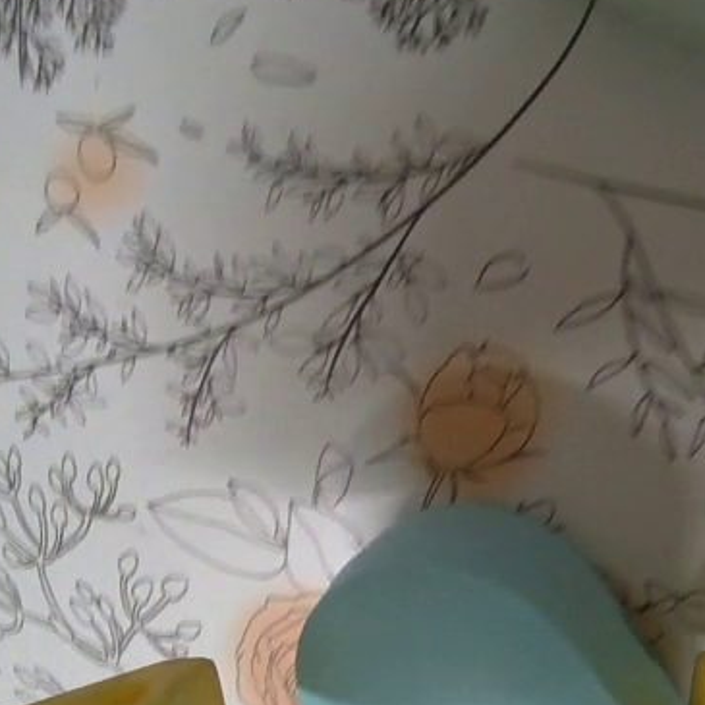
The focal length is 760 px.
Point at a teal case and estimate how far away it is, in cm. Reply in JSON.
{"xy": [483, 694], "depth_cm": 8.8}
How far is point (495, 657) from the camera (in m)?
0.087
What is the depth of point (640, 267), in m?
0.091
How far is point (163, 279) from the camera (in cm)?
11.3
